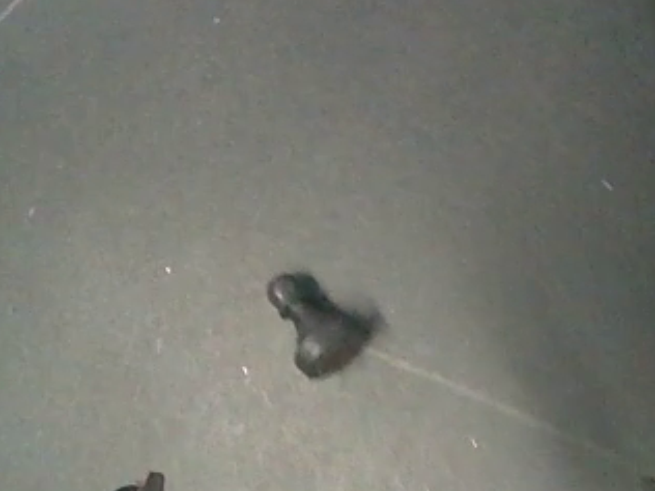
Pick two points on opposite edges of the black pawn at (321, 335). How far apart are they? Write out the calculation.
Actual span: about 2.4 cm
Edge pixels: (268, 294), (351, 359)
Apparent span = sqrt((351 - 268)^2 + (359 - 294)^2) = 105 px
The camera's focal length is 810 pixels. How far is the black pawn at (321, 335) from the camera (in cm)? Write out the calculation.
Distance from the camera = focal length * actual span / apparent span = 810 * 2.4 / 105 = 18.5 cm
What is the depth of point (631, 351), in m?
0.164
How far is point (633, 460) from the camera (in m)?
0.162
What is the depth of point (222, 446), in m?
0.187
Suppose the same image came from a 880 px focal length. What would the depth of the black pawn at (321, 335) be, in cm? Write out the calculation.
Distance from the camera = focal length * actual span / apparent span = 880 * 2.4 / 105 = 20.1 cm
